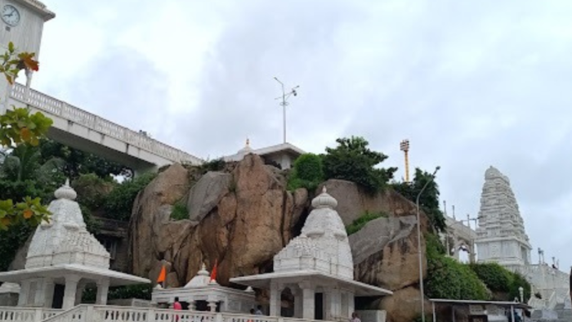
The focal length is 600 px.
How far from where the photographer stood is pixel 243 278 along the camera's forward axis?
69.3 feet

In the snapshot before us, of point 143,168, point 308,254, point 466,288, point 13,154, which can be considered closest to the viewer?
point 308,254

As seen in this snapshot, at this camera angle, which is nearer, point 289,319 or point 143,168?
point 289,319

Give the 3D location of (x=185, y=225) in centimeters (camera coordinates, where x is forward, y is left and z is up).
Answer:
(2608, 441, -283)

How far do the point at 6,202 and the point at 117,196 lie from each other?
25.1 m

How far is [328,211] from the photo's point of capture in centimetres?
2337

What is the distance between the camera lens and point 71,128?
31.4 m

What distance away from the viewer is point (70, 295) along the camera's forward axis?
67.7 ft

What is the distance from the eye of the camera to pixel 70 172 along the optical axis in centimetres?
4107

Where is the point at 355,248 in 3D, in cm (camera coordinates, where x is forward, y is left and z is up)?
(2455, -282, -360)

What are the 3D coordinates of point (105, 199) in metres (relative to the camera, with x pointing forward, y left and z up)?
(31.55, 9.66, -2.09)

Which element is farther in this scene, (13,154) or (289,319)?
(13,154)

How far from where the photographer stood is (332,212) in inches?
922

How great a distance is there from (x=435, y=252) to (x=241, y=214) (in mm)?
8461

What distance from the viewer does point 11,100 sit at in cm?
2827

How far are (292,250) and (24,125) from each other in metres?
15.5

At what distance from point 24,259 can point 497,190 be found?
3500 centimetres

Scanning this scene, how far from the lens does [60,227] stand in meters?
22.5

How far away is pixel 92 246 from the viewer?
21.4 meters

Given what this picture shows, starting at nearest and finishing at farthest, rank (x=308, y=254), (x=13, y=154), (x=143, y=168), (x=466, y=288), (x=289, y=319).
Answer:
(x=289, y=319), (x=308, y=254), (x=466, y=288), (x=13, y=154), (x=143, y=168)

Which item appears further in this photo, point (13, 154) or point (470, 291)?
point (13, 154)

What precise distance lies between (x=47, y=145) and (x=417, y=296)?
27944 mm

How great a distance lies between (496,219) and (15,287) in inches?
1360
